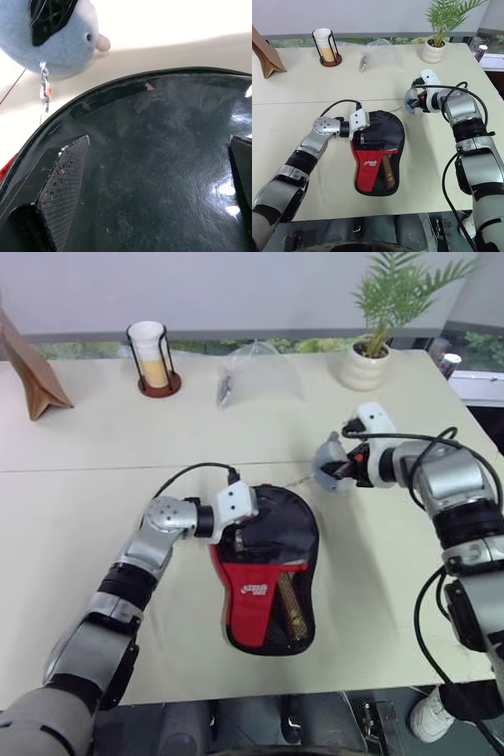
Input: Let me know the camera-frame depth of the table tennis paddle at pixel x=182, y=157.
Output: 105 mm or so.
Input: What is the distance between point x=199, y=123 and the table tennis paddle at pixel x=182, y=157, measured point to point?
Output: approx 24 mm
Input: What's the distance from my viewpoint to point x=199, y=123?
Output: Roughly 114 mm.
